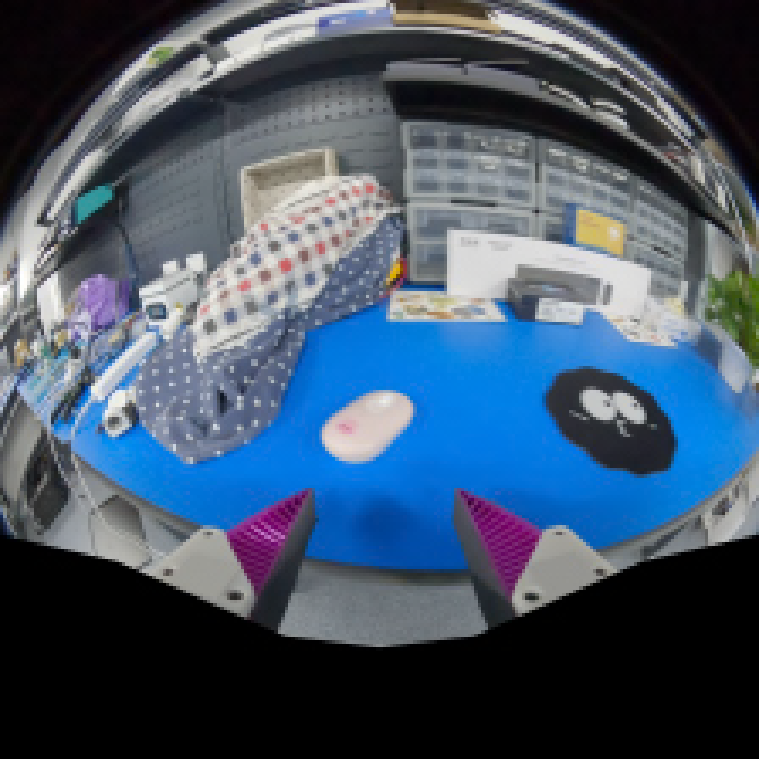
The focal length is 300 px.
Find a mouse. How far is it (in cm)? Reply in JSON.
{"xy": [360, 432], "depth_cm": 26.0}
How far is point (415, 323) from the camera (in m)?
0.501
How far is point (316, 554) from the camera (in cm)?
19.3
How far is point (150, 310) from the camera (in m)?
0.586
